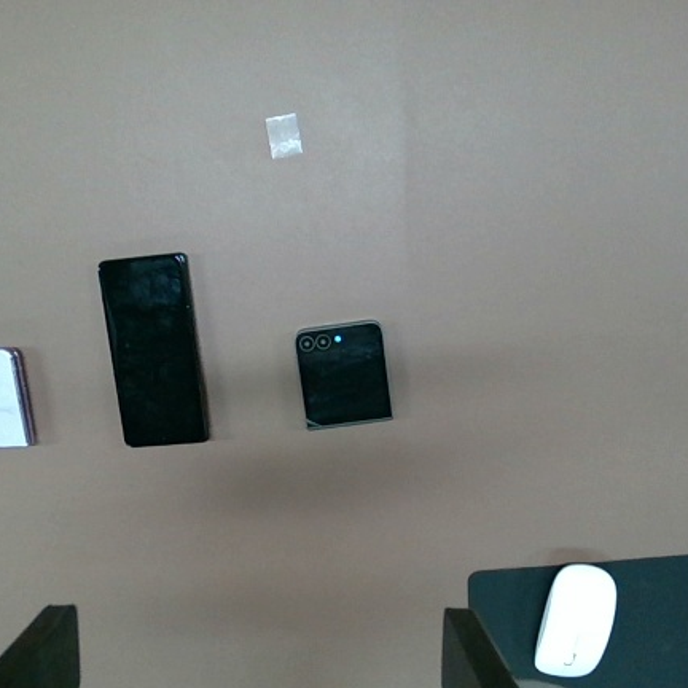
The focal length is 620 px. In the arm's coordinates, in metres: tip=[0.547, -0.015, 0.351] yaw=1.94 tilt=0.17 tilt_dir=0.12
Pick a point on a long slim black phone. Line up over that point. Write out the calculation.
Long slim black phone: pixel (145, 290)
Spot straight below the gripper: (305, 358)
Error right in the image ≈ -0.128 m
Error up in the image ≈ 0.056 m
Image right, in the arm's axes = (cos(yaw), sin(yaw)) = (cos(1.94), sin(1.94)) = (-0.361, 0.933)
Image up, in the arm's axes = (-sin(yaw), cos(yaw)) = (-0.933, -0.361)
Move = error right × image right + error up × image up = -0.128 × (-0.361, 0.933) + 0.056 × (-0.933, -0.361) = (-0.006, -0.140) m
Target = tip + move = (0.547, -0.015) + (-0.006, -0.140) = (0.541, -0.155) m
Length of the move = √((-0.006)² + (-0.140)²) = 0.140 m
Lined up to begin with (within 0.02 m)? 0.140 ≥ 0.02, so no
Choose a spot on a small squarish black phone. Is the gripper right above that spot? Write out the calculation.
Small squarish black phone: pixel (340, 357)
Spot straight below the gripper: (305, 358)
Error right in the image ≈ 0.027 m
Error up in the image ≈ 0.000 m
Image right, in the arm's axes = (cos(yaw), sin(yaw)) = (cos(1.94), sin(1.94)) = (-0.361, 0.933)
Image up, in the arm's axes = (-sin(yaw), cos(yaw)) = (-0.933, -0.361)
Move = error right × image right + error up × image up = 0.027 × (-0.361, 0.933) + 0.000 × (-0.933, -0.361) = (-0.010, 0.025) m
Target = tip + move = (0.547, -0.015) + (-0.010, 0.025) = (0.537, 0.010) m
Length of the move = √((-0.010)² + 0.025²) = 0.027 m
Lined up (within 0.02 m)? 0.027 ≥ 0.02, so no
